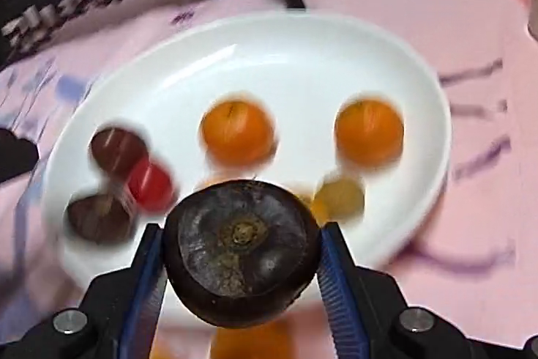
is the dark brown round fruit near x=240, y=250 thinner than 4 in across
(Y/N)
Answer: Y
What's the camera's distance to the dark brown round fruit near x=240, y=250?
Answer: 10.6 cm
